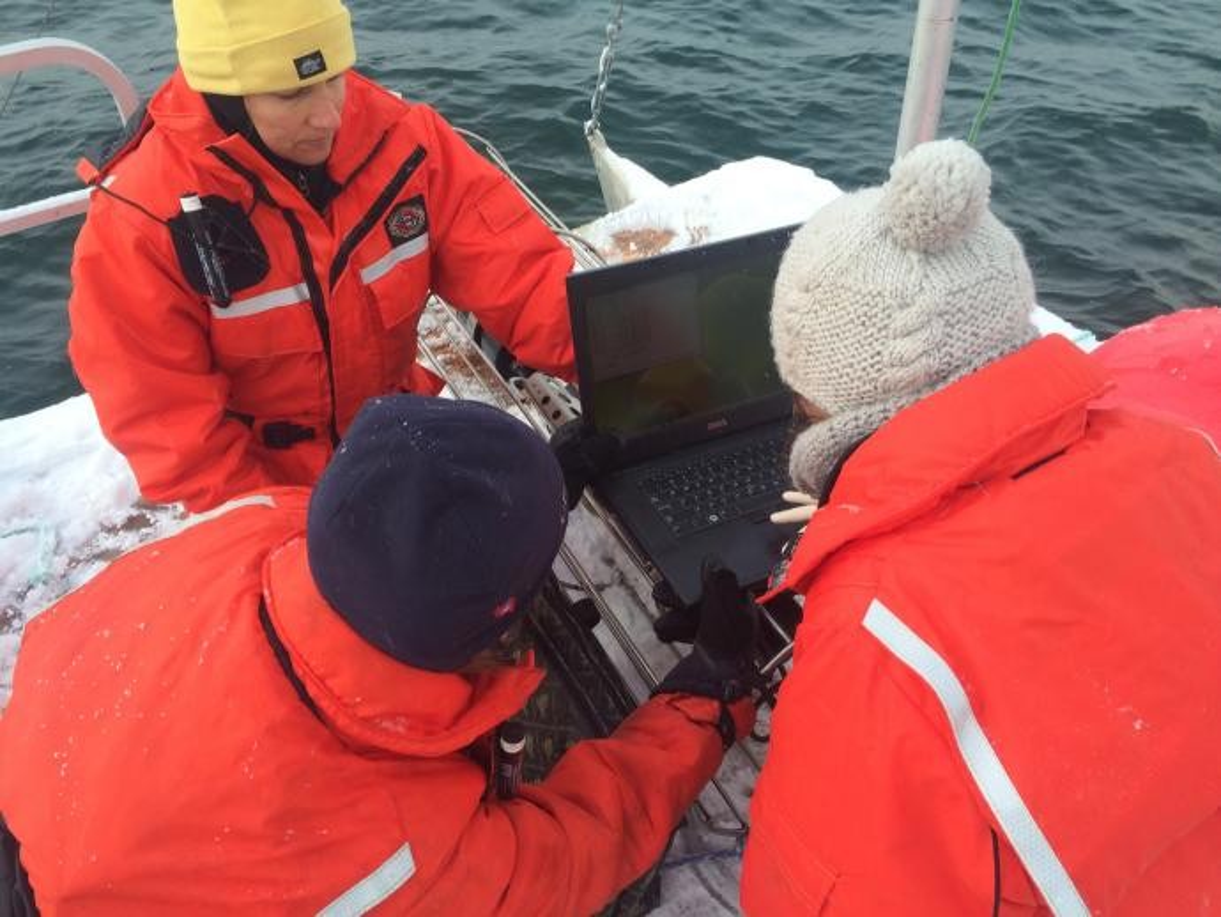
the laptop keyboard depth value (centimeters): 160
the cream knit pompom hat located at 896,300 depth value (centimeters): 111
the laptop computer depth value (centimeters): 163
